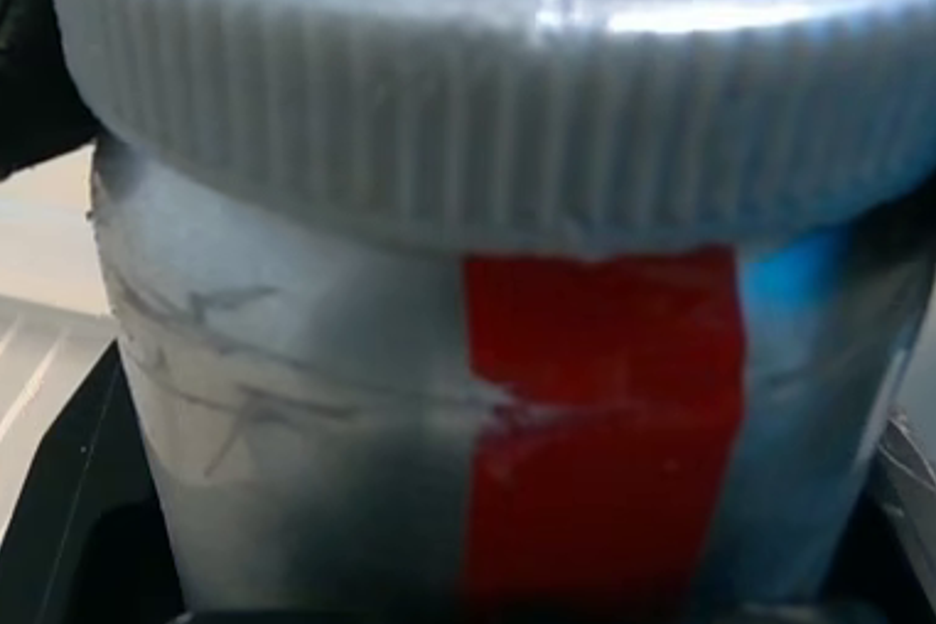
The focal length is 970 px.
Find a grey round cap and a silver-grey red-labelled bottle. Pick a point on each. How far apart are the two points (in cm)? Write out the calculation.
Grey round cap: at (499, 1), depth ~ 4.9 cm
Silver-grey red-labelled bottle: at (531, 89), depth ~ 5.0 cm
Offset across the image ~ 0.5 cm
Depth offset = 5.0 - 4.9 = 0.1 cm
Distance = sqrt(offset across the image**2 + depth offset**2) = sqrt(0.5**2 + 0.1**2) = 0.5 cm
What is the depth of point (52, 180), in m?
0.315
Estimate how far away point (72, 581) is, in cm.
7.8
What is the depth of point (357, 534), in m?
0.067
